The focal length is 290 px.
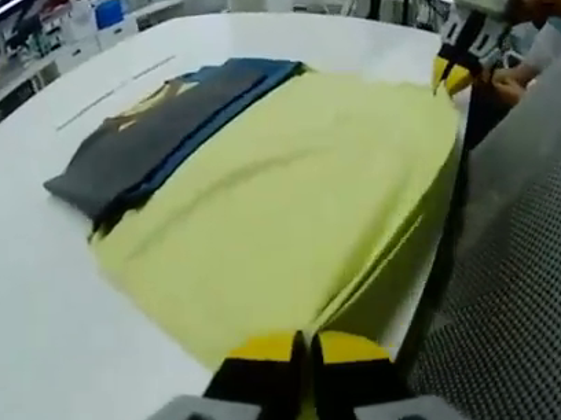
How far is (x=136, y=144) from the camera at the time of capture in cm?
30.0

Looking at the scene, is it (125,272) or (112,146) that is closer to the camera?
(125,272)

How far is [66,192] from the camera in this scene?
26.4 cm

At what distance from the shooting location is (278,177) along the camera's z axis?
23.6 centimetres

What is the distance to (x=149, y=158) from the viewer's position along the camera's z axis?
27.5 cm

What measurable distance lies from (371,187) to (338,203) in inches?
1.15

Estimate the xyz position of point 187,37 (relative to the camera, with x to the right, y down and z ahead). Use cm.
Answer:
(-26.6, -47.5, 67.6)

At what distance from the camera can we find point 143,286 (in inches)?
7.24

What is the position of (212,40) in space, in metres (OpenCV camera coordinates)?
(-0.170, -0.406, 0.602)

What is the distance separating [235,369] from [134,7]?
16.558 feet

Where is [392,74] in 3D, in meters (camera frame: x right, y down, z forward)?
(0.164, -0.203, 0.378)

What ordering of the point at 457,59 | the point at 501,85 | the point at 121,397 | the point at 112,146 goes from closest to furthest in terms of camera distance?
the point at 121,397 < the point at 457,59 < the point at 112,146 < the point at 501,85

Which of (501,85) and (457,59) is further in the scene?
(501,85)

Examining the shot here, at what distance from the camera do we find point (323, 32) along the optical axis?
1.850 ft

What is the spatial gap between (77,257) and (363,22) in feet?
2.595

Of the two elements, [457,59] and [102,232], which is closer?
[102,232]

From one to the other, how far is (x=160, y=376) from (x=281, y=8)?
464.8cm

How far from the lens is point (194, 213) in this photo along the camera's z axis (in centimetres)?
22.1

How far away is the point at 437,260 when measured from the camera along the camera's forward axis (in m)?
0.177

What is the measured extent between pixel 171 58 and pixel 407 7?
1680 millimetres

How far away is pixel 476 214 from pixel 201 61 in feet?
1.721

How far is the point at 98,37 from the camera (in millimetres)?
1696

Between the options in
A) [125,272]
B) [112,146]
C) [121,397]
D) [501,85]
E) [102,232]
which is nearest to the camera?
[121,397]
